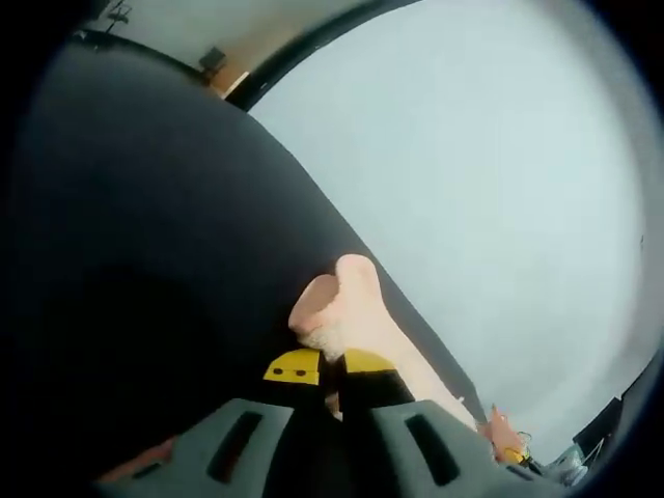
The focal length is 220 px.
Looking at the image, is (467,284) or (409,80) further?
(467,284)

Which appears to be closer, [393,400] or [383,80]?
[393,400]

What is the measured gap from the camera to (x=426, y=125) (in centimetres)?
45.3

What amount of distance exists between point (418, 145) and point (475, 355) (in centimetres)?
68.6

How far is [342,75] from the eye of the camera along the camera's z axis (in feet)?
1.480

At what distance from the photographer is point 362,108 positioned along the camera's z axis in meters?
0.472

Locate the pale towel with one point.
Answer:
(348, 312)

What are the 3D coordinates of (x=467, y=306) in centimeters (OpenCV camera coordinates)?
(38.4, 16.7, 54.7)

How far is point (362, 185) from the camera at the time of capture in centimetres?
52.5

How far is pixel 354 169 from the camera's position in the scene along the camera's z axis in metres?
0.518

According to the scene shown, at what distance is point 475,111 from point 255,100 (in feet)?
2.026

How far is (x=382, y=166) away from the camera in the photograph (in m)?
0.504

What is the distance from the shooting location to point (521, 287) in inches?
19.53

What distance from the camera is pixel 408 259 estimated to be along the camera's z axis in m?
0.549

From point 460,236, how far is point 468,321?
0.885 feet

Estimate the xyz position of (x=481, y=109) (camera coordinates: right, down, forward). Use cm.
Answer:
(39.3, -37.9, 40.4)

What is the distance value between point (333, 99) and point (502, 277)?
27.01 inches
